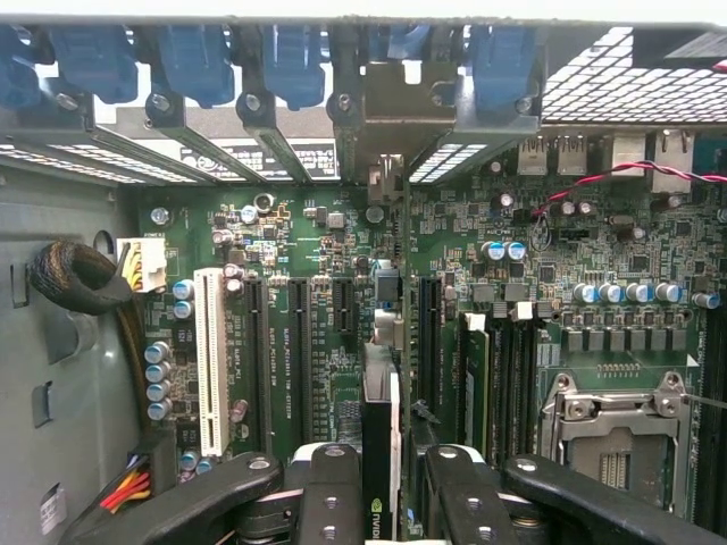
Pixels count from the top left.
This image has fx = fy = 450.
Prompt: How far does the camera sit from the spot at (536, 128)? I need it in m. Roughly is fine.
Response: 0.10 m

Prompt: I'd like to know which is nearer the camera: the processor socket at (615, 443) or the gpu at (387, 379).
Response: the gpu

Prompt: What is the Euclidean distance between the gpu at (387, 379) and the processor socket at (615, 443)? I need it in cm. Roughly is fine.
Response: 15 cm

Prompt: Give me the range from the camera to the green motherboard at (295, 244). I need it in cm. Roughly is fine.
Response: 21 cm

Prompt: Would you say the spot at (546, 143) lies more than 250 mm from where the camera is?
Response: no

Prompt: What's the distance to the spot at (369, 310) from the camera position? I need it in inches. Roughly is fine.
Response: 8 in

